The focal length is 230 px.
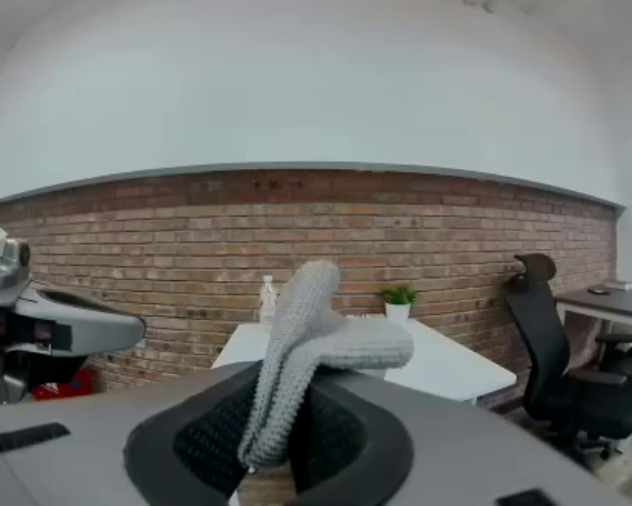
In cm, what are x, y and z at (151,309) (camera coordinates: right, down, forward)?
(-79.0, 28.8, 93.8)

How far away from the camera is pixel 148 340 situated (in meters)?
0.935

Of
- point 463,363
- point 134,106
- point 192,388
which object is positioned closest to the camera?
point 192,388

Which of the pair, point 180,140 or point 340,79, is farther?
point 340,79

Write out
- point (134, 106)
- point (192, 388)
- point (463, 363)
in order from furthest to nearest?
point (134, 106) → point (463, 363) → point (192, 388)

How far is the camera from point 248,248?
39.19 inches

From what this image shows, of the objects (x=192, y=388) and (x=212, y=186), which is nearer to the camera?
(x=192, y=388)

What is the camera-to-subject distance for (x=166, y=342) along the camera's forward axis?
3.108 ft

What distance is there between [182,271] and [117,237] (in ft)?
1.372

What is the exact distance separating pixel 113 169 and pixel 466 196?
1739 millimetres

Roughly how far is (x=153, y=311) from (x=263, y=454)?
117.4cm

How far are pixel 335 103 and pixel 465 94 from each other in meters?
0.716

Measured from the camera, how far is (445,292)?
110.5 cm

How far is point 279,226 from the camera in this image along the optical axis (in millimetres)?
1012

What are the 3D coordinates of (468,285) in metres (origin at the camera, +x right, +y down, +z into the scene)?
(0.789, 0.167, 1.122)

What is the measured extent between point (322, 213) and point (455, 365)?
76.1 cm

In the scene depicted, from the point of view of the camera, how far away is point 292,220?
1019mm

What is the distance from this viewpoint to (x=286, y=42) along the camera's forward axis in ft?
2.792

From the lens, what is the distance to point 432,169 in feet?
3.231

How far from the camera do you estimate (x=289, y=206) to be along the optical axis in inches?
40.05

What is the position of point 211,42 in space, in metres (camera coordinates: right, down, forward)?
(-0.460, -1.020, 0.797)

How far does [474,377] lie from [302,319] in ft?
2.189

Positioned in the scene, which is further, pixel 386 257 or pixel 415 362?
pixel 386 257
